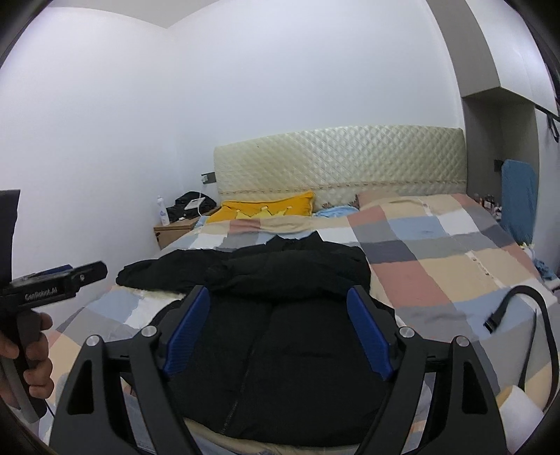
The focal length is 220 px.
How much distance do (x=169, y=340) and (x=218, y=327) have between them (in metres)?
0.42

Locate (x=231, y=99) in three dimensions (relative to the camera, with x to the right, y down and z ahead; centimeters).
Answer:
(-34.5, -95.6, 135.1)

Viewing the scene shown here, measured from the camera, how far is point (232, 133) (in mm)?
1448

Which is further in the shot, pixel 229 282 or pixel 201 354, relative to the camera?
pixel 229 282

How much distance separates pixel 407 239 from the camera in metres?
0.77

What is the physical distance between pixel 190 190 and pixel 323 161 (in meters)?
1.16

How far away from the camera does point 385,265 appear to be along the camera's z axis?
64.5 cm

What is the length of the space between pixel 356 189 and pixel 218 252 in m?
0.89

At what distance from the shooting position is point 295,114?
4.168 ft

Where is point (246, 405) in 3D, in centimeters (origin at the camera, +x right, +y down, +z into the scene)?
(-5.0, 27.5, 25.2)

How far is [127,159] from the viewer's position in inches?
47.52

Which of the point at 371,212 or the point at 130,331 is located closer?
the point at 130,331

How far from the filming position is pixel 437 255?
0.62 meters

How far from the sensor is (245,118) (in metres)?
1.38

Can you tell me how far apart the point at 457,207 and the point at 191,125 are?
1911 mm

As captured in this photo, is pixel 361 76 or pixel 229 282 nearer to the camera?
pixel 229 282

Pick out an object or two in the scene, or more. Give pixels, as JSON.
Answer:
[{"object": "black strap", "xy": [547, 321]}, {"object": "blue board", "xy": [518, 200]}]

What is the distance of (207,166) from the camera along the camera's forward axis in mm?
1614
